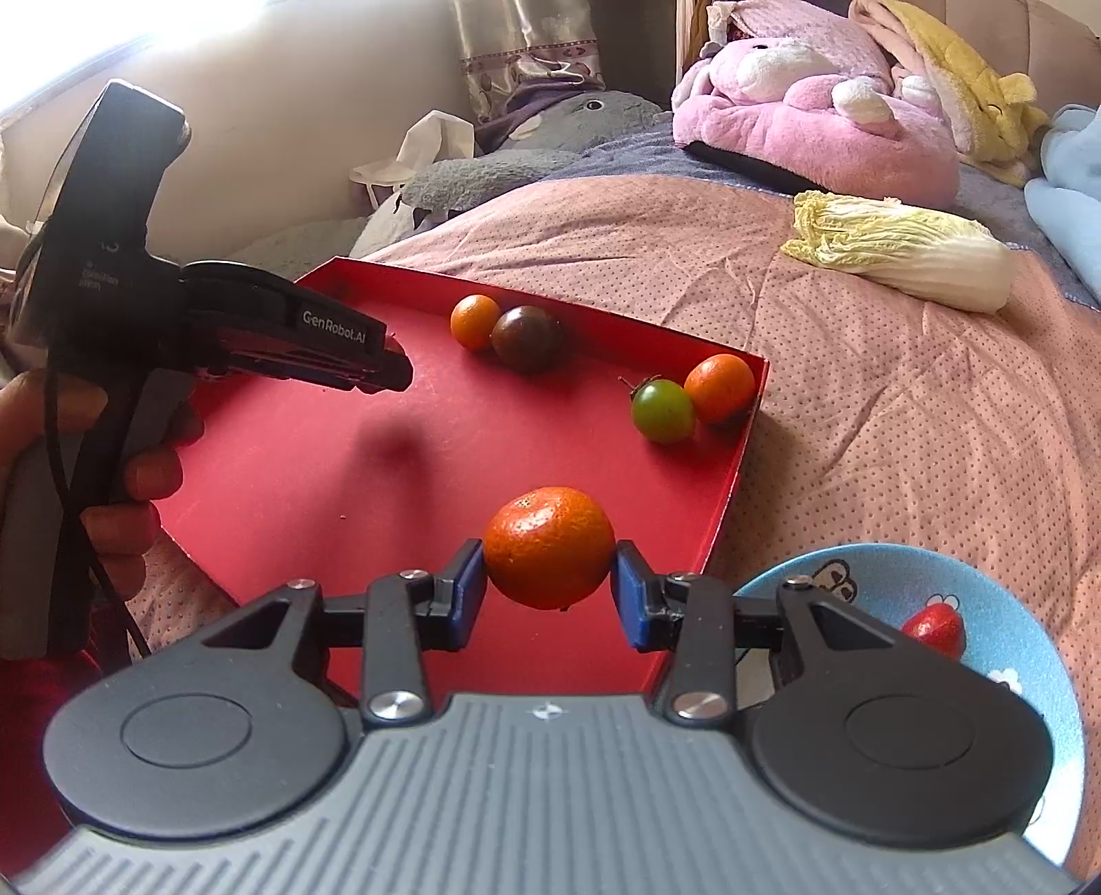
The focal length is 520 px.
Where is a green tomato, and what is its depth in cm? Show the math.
Position in the image: (663, 414)
Opposite edges: (652, 380), (671, 442)
Apparent size = √((671 - 652)² + (442 - 380)²) = 65 px
Physical size ≈ 3.3 cm
Depth = focal length · physical size / apparent size = 520 · 3.3 / 65 = 26.4 cm
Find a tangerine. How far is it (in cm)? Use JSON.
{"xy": [548, 548], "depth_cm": 12.1}
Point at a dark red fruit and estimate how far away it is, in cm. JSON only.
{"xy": [938, 626], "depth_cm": 15.0}
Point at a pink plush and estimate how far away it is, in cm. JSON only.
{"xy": [774, 100], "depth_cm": 47.3}
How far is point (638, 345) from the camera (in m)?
0.294
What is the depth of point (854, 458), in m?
0.243
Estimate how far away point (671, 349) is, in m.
0.284
